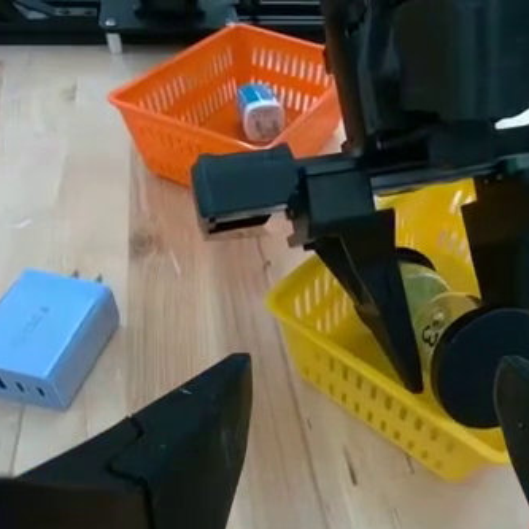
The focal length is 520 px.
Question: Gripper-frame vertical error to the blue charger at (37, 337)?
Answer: 0.042 metres down

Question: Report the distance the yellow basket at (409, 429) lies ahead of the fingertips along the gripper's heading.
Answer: approximately 0.079 metres

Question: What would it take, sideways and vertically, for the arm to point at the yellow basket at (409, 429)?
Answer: 0.023 metres to the right, 0.071 metres down

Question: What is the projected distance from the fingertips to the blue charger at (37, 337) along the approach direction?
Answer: approximately 0.105 metres

